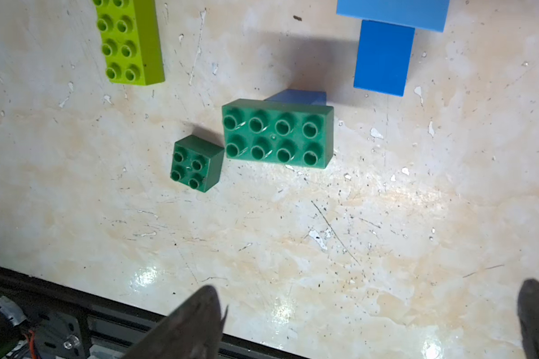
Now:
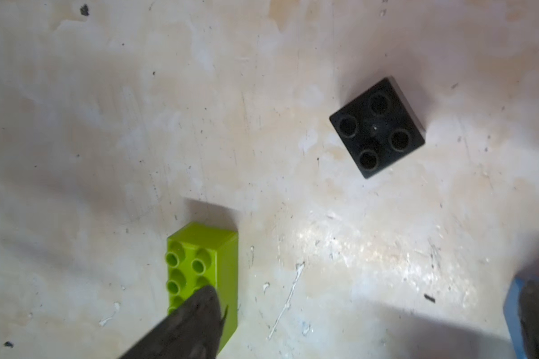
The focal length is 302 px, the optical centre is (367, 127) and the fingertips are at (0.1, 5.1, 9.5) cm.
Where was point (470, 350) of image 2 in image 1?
[329, 56]
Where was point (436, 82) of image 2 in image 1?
out of view
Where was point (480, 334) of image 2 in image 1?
[334, 41]
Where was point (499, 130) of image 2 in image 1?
out of view
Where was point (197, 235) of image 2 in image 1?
out of view
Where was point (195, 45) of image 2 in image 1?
out of view
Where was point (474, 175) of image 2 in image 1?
out of view
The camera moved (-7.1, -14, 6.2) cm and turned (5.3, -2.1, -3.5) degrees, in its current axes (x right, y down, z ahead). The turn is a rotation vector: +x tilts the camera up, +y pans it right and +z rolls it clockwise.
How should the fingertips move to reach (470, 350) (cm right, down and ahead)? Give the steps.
Same point in image 1: (329, 56)
Lens distortion: small, but non-square pixels can throw off triangulation
Depth: about 16.1 cm
Right of the camera: about 5.5 cm
Down from the camera: about 11.1 cm
Offset = (right, down, depth) - fingertips = (5.5, 11.1, 16.1) - (0.1, 5.1, 9.5) = (5.4, 6.0, 6.6) cm
Would the fingertips close on that exact spot? no
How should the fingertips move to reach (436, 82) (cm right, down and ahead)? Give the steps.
Same point in image 1: out of view, so can't triangulate
Depth: about 14.2 cm
Right of the camera = (x - centre x) * depth / focal length = (436 - 367) * 14.2 / 302 = 3.2 cm
Down from the camera = (y - centre y) * depth / focal length = (82 - 127) * 14.2 / 302 = -2.1 cm
Offset = (right, down, depth) - fingertips = (3.2, -2.1, 14.2) - (0.1, 5.1, 9.5) = (3.1, -7.2, 4.7) cm
Would the fingertips close on that exact spot? no
